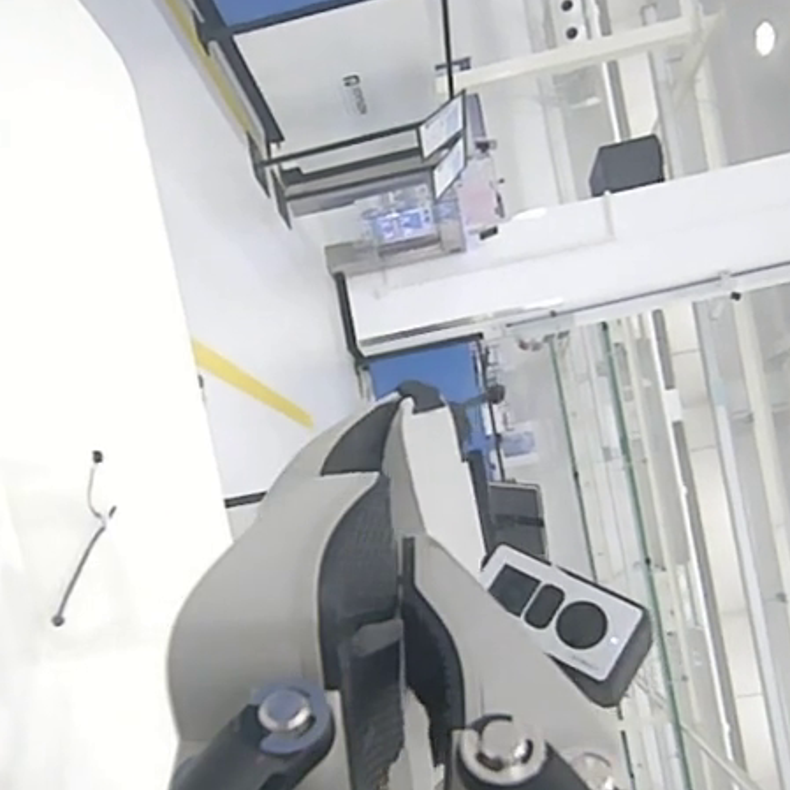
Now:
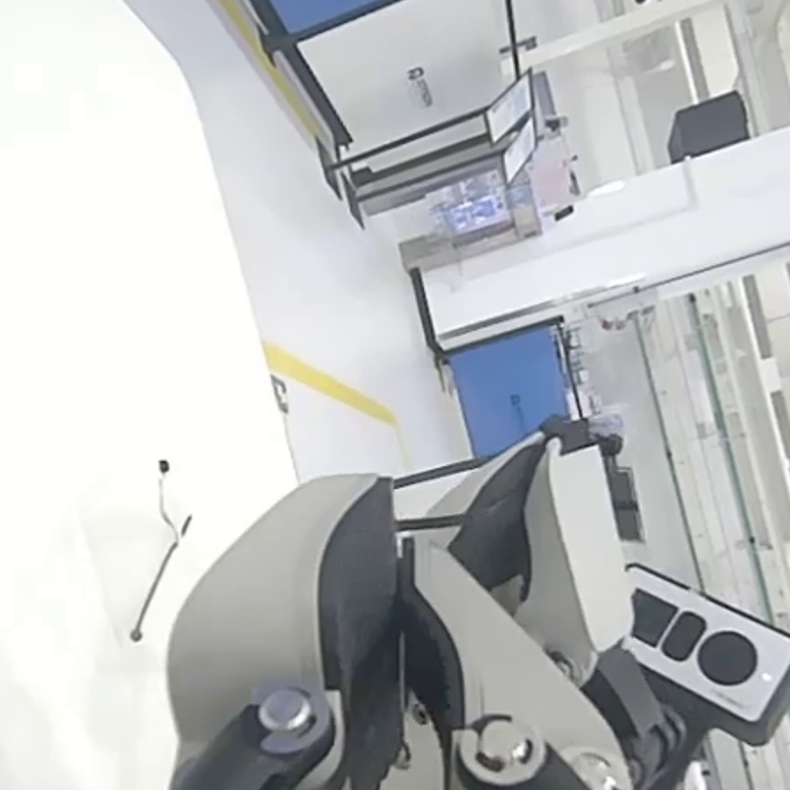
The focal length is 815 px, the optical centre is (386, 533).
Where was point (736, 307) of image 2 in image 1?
[644, 338]
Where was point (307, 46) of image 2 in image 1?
[243, 40]
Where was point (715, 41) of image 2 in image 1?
[638, 84]
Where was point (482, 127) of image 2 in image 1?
[414, 141]
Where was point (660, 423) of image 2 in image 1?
[569, 443]
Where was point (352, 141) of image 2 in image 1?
[284, 140]
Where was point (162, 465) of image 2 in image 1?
[95, 456]
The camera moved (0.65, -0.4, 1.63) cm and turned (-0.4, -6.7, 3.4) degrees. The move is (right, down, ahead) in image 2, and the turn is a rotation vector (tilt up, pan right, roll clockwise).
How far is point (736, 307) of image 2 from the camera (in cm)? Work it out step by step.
In image 1: (644, 338)
Lens distortion: small
With the camera's turn undone = (644, 338) rotated by (0.4, 6.7, -3.4) degrees = (741, 304)
Disparity in x = 741 - 736 = 5 px, too small to triangulate
Depth by eye ≈ 446.2 cm
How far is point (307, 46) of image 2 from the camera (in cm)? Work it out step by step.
In image 1: (243, 40)
Lens distortion: small
With the camera's turn undone = (243, 40) rotated by (0.4, 6.7, -3.4) degrees = (311, 46)
Disparity in x = 311 - 307 = 4 px, too small to triangulate
Depth by eye ≈ 277.6 cm
